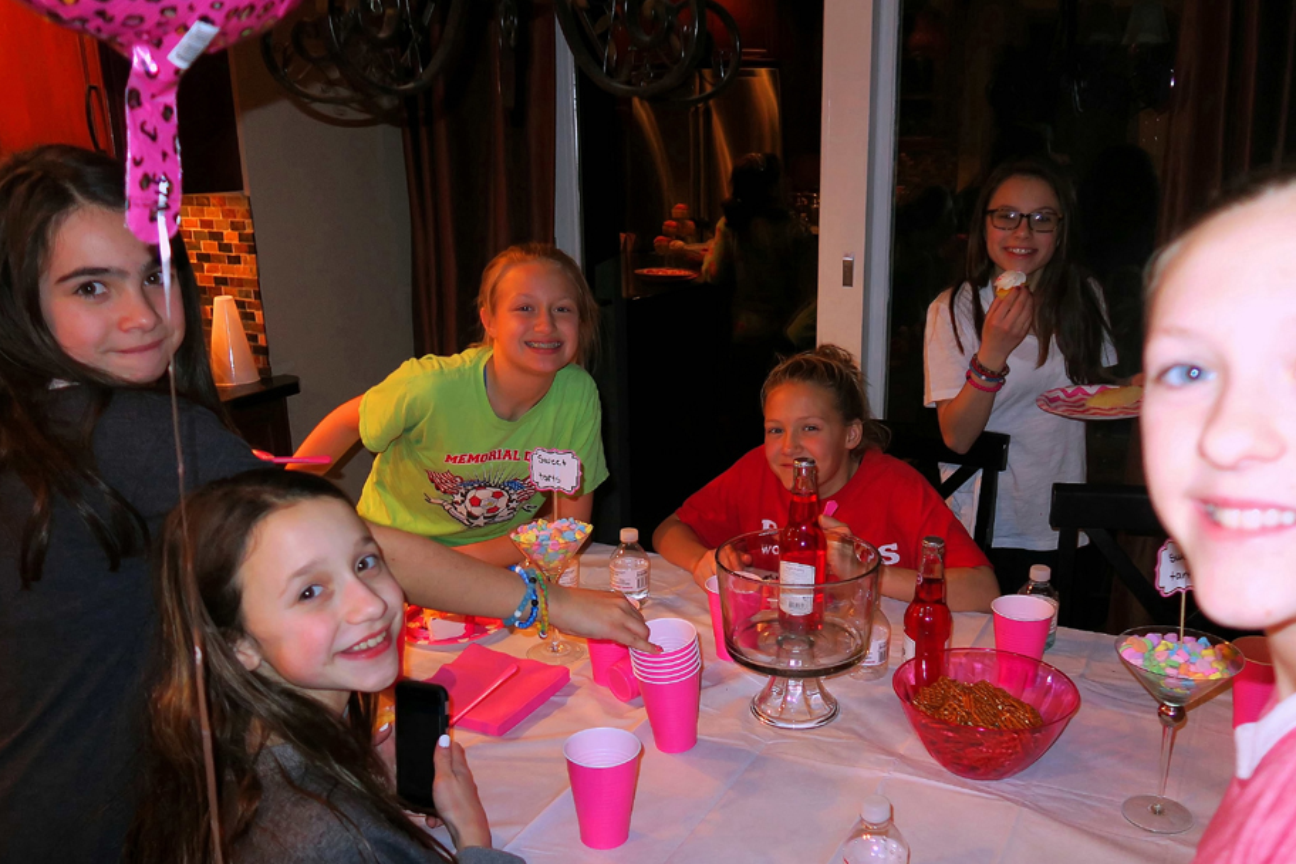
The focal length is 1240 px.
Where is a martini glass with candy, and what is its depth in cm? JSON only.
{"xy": [1173, 694], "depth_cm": 122.5}
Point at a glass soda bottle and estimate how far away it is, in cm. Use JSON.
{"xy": [803, 553], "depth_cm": 161.7}
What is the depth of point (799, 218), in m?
3.04
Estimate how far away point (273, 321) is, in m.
3.02
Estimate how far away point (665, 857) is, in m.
1.21
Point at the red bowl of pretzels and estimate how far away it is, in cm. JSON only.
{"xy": [986, 711], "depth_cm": 131.9}
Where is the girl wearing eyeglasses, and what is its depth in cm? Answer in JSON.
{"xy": [1016, 353], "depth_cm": 226.8}
